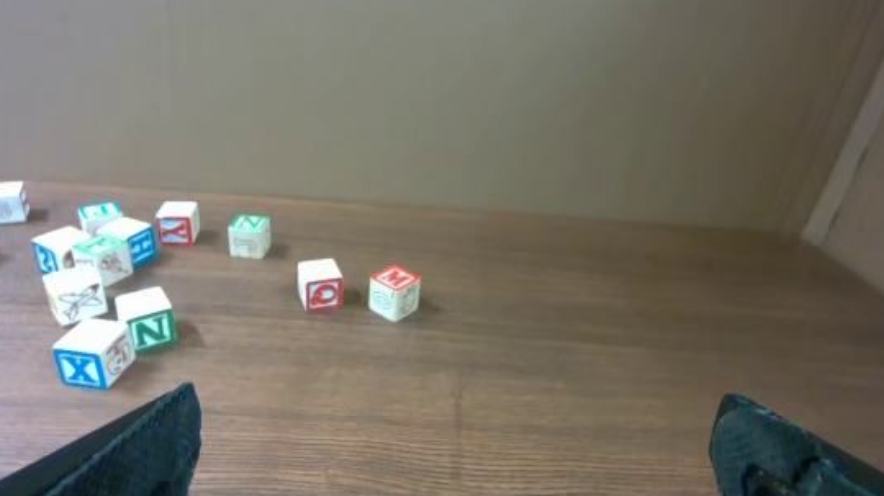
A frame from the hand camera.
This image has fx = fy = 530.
Q1. Report the distance the pale cube at pixel x=95, y=347 lies ahead of the fingertips along the gripper's heading. Measure in centimeters. Just the number.
A1. 18.6

Q2. how much do we shift the wrist sideways to center the fingers on the pale cube at pixel x=95, y=347
Measure in centimeters. Just the number. Count left as positive.
A2. 22.1

